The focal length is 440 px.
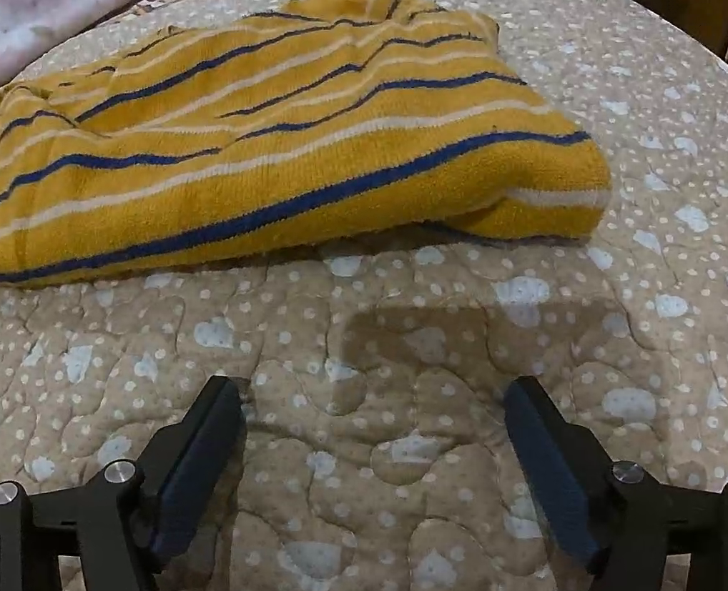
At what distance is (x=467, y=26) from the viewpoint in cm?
17.6

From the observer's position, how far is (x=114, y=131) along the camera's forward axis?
18.2cm

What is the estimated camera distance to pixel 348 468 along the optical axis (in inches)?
4.03

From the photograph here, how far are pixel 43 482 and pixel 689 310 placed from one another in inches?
8.24

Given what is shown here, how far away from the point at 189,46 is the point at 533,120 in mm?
169

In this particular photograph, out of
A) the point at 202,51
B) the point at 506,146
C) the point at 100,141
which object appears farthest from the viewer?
the point at 202,51

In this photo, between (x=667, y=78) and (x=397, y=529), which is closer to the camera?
(x=397, y=529)

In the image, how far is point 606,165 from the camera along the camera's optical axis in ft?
0.38

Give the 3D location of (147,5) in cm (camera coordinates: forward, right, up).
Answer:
(56.3, -37.6, 48.7)

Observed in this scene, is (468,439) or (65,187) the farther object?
(65,187)

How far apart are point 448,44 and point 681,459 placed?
175mm

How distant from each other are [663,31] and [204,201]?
0.46m

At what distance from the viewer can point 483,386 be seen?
113mm

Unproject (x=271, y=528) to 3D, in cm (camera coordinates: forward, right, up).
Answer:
(9.3, -2.2, -5.6)

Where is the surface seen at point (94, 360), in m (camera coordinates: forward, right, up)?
(0.124, -0.089, -0.023)

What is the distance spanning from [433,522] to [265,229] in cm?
9.0

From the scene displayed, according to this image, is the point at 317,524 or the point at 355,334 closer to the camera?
the point at 317,524

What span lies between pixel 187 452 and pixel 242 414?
3.1 centimetres

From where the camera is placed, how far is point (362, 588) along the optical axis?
8.3 centimetres

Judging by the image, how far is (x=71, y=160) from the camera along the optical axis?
0.437 ft

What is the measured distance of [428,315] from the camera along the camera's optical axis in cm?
12.8

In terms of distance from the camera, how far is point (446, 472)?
0.325 ft

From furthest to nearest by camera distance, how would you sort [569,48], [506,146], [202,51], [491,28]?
[569,48], [491,28], [202,51], [506,146]
